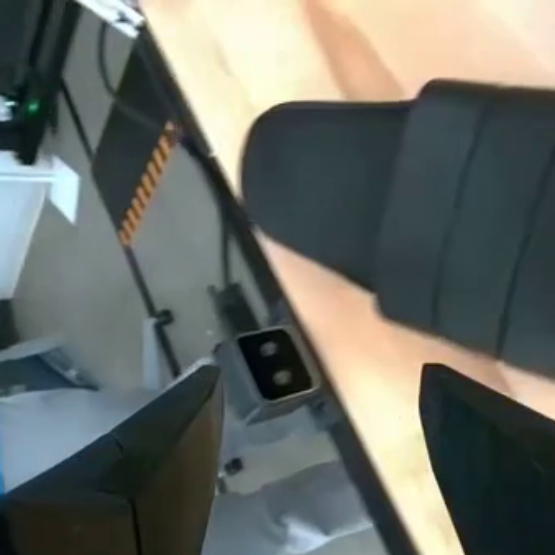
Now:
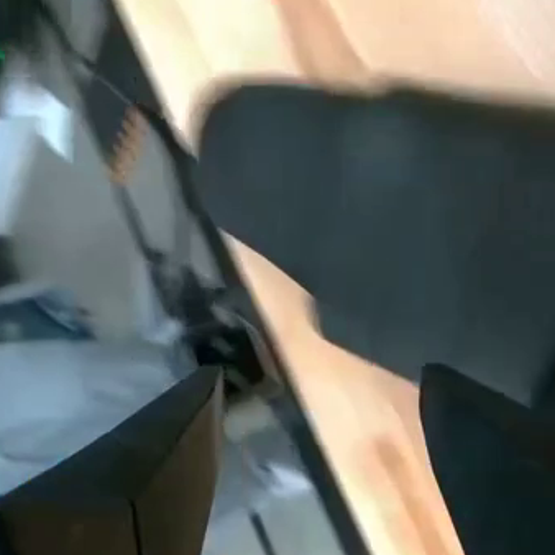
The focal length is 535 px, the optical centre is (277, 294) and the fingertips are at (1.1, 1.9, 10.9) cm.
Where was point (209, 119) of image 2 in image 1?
[250, 135]
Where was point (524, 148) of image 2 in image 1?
out of view
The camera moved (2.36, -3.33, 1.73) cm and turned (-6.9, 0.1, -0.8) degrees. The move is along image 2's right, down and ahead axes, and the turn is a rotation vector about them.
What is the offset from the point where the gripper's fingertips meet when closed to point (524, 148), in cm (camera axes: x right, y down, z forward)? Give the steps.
Same point in image 1: out of view, so can't triangulate
Estimated depth ≈ 13.4 cm
Right of the camera = (x − centre x) × depth / focal length = (524 − 277) × 13.4 / 535 = 6.2 cm
Down from the camera = (y − centre y) × depth / focal length = (148 − 294) × 13.4 / 535 = -3.7 cm
From the fingertips = (right, down, depth) − fingertips = (6.2, -3.7, 13.4) − (1.1, 1.9, 10.9) = (5.1, -5.6, 2.5) cm
Would the fingertips close on that exact spot? no
